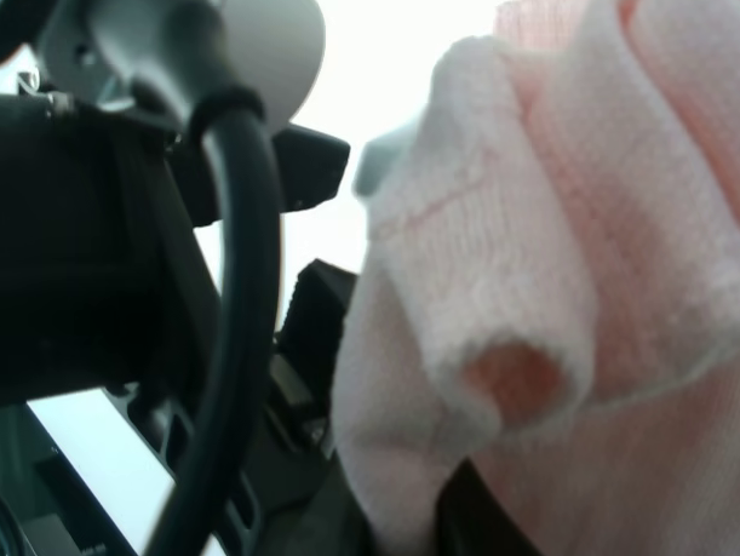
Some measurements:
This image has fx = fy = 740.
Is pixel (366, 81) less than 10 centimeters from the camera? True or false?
false
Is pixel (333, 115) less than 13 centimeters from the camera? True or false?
false
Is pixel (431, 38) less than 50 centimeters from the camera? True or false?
true
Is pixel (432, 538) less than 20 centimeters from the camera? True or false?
true
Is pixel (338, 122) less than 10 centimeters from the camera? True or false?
false
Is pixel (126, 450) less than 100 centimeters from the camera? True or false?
true
